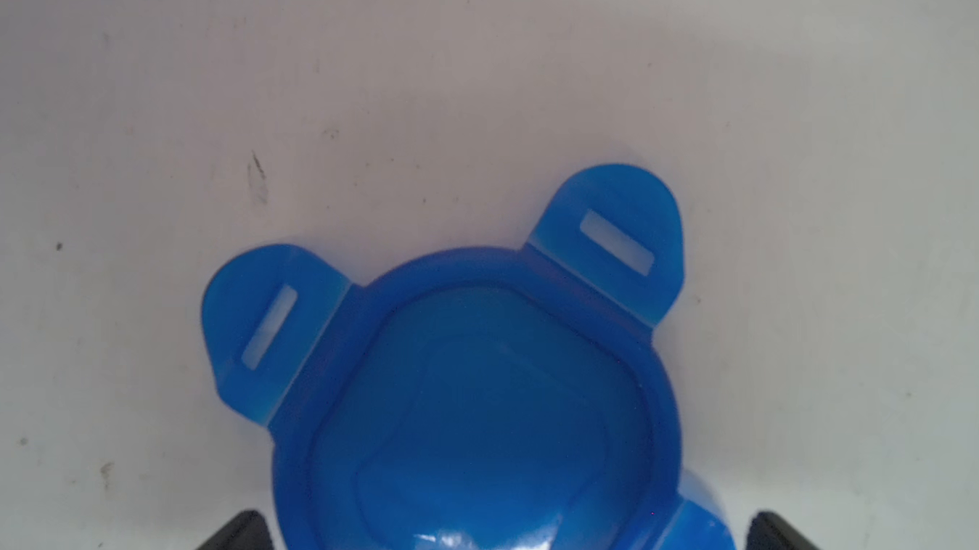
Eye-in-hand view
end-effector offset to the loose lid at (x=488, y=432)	Right: 0.1 cm, then up: 1.1 cm, then forward: 1.2 cm
